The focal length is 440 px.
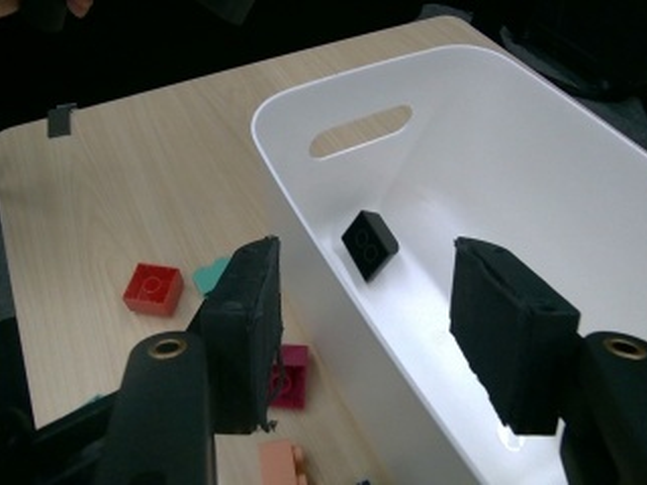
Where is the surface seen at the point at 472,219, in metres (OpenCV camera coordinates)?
(0.123, -0.019, 0.361)

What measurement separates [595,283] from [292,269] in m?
0.196

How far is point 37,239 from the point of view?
36.3 centimetres

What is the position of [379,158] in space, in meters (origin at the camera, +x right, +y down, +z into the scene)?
(0.042, -0.064, 0.333)

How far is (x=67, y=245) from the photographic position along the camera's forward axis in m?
0.361

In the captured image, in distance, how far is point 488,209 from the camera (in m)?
0.343

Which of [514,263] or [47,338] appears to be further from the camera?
[47,338]

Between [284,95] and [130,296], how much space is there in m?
0.180

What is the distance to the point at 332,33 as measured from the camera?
42.66 inches

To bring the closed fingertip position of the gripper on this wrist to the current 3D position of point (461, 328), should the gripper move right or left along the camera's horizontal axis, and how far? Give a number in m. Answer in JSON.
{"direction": "right", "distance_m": 0.019}

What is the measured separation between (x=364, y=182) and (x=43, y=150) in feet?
1.034

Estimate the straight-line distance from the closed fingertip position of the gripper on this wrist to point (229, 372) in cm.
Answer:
5.0

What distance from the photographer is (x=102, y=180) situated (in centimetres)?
40.4

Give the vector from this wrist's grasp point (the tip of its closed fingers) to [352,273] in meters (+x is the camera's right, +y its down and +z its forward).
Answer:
(0.013, 0.018, 0.235)

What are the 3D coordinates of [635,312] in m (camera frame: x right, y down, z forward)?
(0.188, 0.042, 0.261)

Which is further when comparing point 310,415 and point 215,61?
point 215,61

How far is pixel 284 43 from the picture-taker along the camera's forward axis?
1.052 m

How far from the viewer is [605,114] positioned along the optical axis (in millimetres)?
1522

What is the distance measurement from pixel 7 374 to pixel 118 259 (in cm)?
13.6

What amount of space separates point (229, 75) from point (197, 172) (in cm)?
16.0

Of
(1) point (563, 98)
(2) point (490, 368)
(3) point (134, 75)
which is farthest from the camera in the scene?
(3) point (134, 75)

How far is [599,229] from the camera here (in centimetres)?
26.7

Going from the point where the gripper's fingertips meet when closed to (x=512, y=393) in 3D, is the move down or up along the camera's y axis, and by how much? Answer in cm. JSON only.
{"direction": "down", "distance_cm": 1.9}

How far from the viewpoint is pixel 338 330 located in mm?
219

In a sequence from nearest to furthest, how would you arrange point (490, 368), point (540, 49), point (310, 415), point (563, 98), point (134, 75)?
point (490, 368) → point (563, 98) → point (310, 415) → point (134, 75) → point (540, 49)

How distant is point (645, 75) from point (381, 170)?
1602 mm
